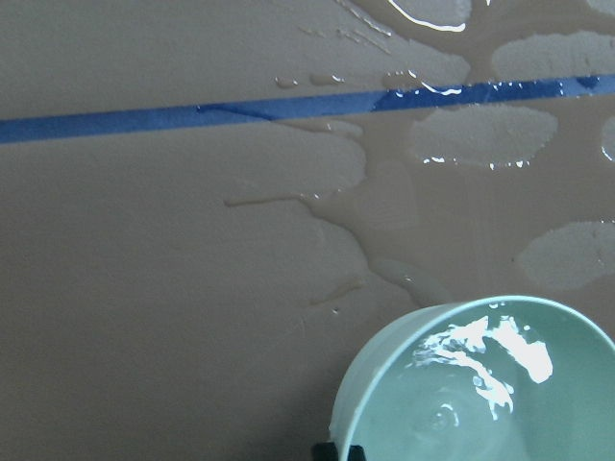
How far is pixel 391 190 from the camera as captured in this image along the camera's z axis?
0.21m

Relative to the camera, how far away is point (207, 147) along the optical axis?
0.20 meters

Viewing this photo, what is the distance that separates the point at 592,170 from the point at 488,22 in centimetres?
9.2

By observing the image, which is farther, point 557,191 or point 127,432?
point 557,191

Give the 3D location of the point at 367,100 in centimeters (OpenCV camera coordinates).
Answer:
(2.8, -6.3, 21.1)

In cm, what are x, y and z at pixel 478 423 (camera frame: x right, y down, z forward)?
(7.7, 8.6, 20.2)

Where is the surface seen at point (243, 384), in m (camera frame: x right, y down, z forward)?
(-0.029, 0.069, 0.203)

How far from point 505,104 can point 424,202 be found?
0.212 feet

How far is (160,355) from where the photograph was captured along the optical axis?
0.649ft

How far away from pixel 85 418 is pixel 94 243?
0.08 m

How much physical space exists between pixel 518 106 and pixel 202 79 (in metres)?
0.15

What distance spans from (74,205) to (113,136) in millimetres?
34

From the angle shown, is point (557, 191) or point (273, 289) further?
point (557, 191)

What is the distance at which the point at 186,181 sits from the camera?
0.652 feet

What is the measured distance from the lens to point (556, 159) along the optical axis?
22.6 cm

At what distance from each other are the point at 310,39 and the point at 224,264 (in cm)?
11.1

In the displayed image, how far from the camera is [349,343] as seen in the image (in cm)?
21.1

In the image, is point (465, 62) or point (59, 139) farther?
point (465, 62)

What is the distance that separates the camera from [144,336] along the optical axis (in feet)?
0.65

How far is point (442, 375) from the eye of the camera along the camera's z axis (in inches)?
7.81

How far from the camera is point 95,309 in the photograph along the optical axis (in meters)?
0.19
